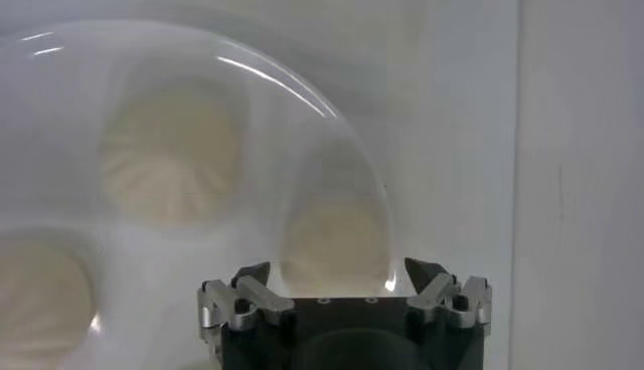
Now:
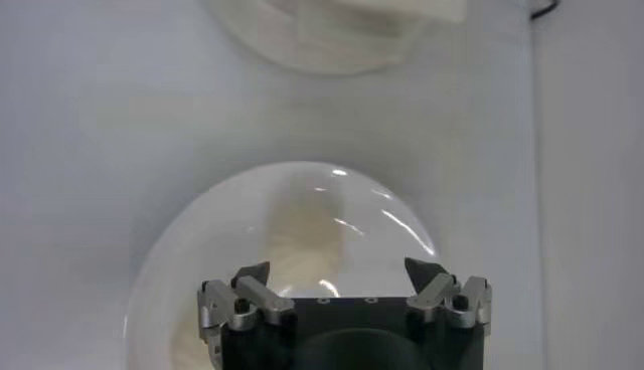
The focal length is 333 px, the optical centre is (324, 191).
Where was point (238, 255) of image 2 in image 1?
[60, 172]
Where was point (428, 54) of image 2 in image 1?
out of view
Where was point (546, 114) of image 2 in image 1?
[533, 25]
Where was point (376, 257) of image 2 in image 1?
[295, 192]
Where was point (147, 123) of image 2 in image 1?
out of view
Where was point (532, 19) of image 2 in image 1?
out of view
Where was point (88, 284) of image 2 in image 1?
out of view
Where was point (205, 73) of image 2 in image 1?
out of view
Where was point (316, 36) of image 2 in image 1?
out of view
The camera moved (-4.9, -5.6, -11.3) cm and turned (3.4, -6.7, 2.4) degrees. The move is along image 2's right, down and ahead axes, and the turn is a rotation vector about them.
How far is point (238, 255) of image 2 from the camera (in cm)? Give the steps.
In image 1: (60, 172)
Lens distortion: small
With the camera's turn undone = (60, 172) rotated by (-3.4, 6.7, -2.4) degrees = (118, 202)
Parallax in x = 118 - 238 = -120 px
Pixels from centre = 118 - 324 = -206 px
Depth = (focal length * move right - pixels from centre * move ahead) / parallax = (333 * (-4.9) - (-206) * (-11.3)) / (-120) = (-1631.7 - 2327.8) / (-120) = -3959.5 / (-120) = 33.0 cm
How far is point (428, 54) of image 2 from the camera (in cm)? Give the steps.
In image 1: out of view, so can't triangulate
Estimated depth ≈ 40.0 cm
